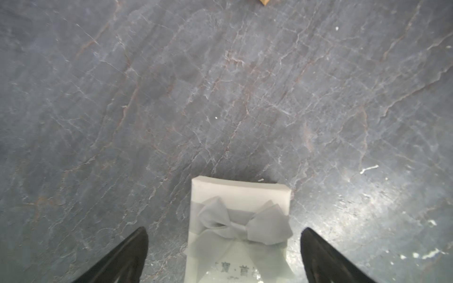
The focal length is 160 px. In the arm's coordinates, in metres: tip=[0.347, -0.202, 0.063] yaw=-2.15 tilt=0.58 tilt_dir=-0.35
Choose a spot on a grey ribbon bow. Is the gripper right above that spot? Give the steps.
Grey ribbon bow: pixel (267, 226)
Spot straight below the gripper: (229, 219)
Offset right in the image ≈ 0.026 m
Offset up in the image ≈ -0.002 m
Image right, in the arm's axes = (cos(yaw), sin(yaw)) = (cos(-2.15), sin(-2.15)) = (-0.547, -0.837)
Image up, in the arm's axes = (-sin(yaw), cos(yaw)) = (0.837, -0.547)
Move = offset right · image right + offset up · image up = 0.026 · (-0.547, -0.837) + (-0.002) · (0.837, -0.547) = (-0.016, -0.021) m
Goal = tip + move = (0.347, -0.202) + (-0.016, -0.021) = (0.331, -0.223) m
Distance to move = √((-0.016)² + (-0.021)²) = 0.026 m
Lined up (within 0.02 m)? 0.026 ≥ 0.02, so no
